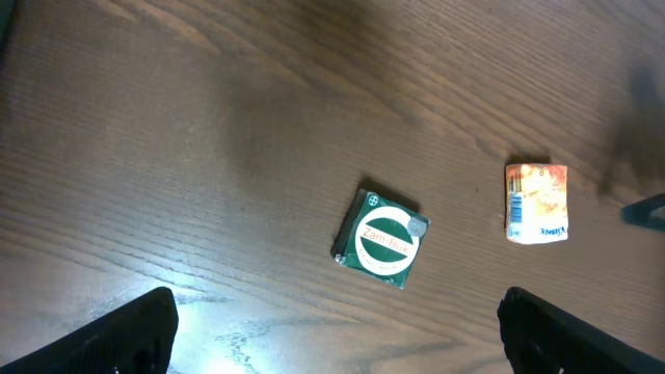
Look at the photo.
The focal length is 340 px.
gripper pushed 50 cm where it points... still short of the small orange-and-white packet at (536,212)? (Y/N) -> N
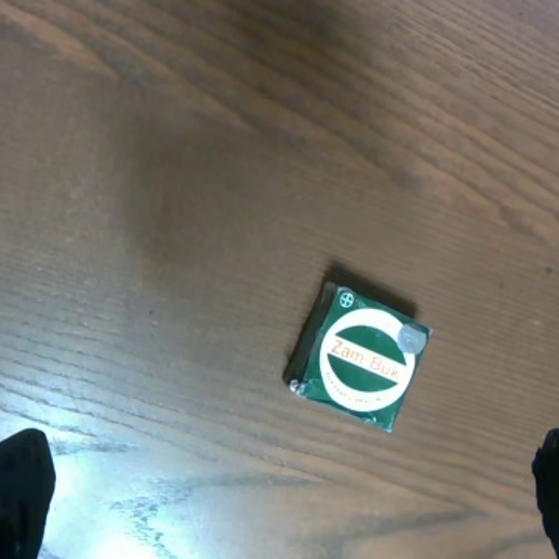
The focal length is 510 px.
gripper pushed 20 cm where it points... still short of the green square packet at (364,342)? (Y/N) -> N
